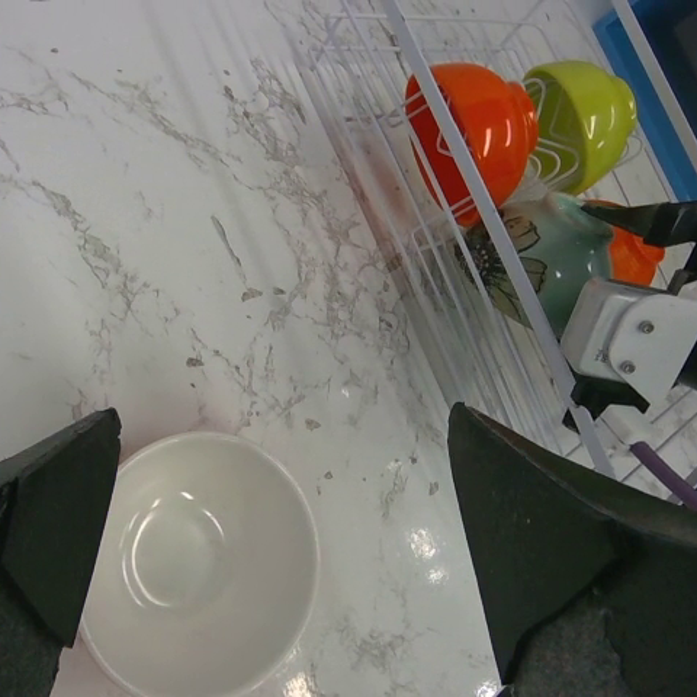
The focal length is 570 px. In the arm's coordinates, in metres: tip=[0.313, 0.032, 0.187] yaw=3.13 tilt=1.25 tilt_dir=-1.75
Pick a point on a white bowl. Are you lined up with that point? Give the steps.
White bowl: at (201, 596)
Where the gripper would land if lowered straight down: (153, 479)
Offset right in the picture ≈ 0.037 m
Offset up in the picture ≈ -0.057 m
Picture right, in the arm's axes = (cos(yaw), sin(yaw)) = (cos(3.13), sin(3.13)) = (-1.000, 0.012)
Picture up, in the arm's axes = (-sin(yaw), cos(yaw)) = (-0.012, -1.000)
Move = offset right · picture right + offset up · picture up = 0.037 · (-1.000, 0.012) + (-0.057) · (-0.012, -1.000) = (-0.036, 0.057) m
Goal = tip + move = (0.313, 0.032) + (-0.036, 0.057) = (0.277, 0.089) m
Distance to move = √((-0.036)² + 0.057²) = 0.067 m
Lined up (within 0.02 m)? 0.067 ≥ 0.02, so no
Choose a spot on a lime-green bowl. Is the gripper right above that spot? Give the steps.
Lime-green bowl: at (588, 116)
Where the gripper would land if lowered straight down: (153, 479)
Offset right in the picture ≈ 0.290 m
Offset up in the picture ≈ 0.269 m
Picture right, in the arm's axes = (cos(yaw), sin(yaw)) = (cos(3.13), sin(3.13)) = (-1.000, 0.012)
Picture up, in the arm's axes = (-sin(yaw), cos(yaw)) = (-0.012, -1.000)
Move = offset right · picture right + offset up · picture up = 0.290 · (-1.000, 0.012) + 0.269 · (-0.012, -1.000) = (-0.293, -0.266) m
Goal = tip + move = (0.313, 0.032) + (-0.293, -0.266) = (0.020, -0.234) m
Distance to move = √((-0.293)² + (-0.266)²) = 0.396 m
Lined up (within 0.02 m)? 0.396 ≥ 0.02, so no
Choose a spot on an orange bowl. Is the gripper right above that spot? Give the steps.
Orange bowl: at (491, 108)
Where the gripper would land if lowered straight down: (153, 479)
Offset right in the picture ≈ 0.177 m
Offset up in the picture ≈ 0.226 m
Picture right, in the arm's axes = (cos(yaw), sin(yaw)) = (cos(3.13), sin(3.13)) = (-1.000, 0.012)
Picture up, in the arm's axes = (-sin(yaw), cos(yaw)) = (-0.012, -1.000)
Move = offset right · picture right + offset up · picture up = 0.177 · (-1.000, 0.012) + 0.226 · (-0.012, -1.000) = (-0.180, -0.224) m
Goal = tip + move = (0.313, 0.032) + (-0.180, -0.224) = (0.133, -0.192) m
Distance to move = √((-0.180)² + (-0.224)²) = 0.287 m
Lined up (within 0.02 m)? 0.287 ≥ 0.02, so no
